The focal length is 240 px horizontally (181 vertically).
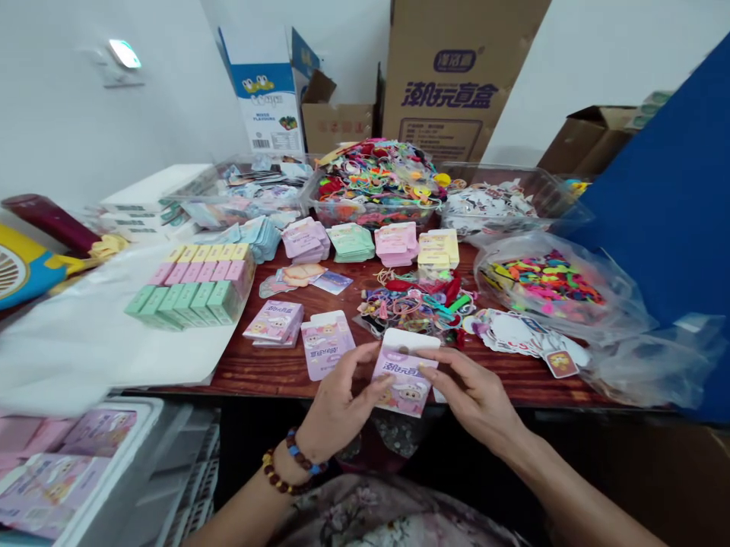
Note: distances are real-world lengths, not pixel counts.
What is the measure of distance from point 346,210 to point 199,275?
1.228 ft

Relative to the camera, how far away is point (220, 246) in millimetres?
487

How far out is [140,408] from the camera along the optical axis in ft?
1.33

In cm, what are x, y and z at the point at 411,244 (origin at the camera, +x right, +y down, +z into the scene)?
(9.8, -8.0, 51.0)

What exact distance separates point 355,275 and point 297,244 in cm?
16.3

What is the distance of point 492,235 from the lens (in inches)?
23.56

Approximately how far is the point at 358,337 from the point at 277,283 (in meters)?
0.24

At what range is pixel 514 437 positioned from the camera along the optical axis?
0.21 m

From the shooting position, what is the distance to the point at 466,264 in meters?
0.60

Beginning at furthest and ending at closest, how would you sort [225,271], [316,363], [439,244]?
[439,244] > [225,271] > [316,363]

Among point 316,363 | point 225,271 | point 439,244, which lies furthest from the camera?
point 439,244

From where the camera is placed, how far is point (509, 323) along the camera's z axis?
1.403 feet

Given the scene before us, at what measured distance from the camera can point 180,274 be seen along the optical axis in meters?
0.42

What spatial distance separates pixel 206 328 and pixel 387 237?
429 millimetres

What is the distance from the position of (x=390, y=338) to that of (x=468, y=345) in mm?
196

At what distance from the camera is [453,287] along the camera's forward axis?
18.04 inches

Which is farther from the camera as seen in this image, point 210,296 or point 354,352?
point 210,296

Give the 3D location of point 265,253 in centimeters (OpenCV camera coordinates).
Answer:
(-23.5, -6.2, 56.4)

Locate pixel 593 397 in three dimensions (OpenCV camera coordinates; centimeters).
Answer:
(33.8, 24.4, 34.6)

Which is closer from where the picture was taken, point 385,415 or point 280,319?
point 280,319

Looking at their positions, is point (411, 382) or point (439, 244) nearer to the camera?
point (411, 382)

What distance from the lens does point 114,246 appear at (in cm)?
56.5

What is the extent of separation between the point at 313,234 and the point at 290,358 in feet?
1.15
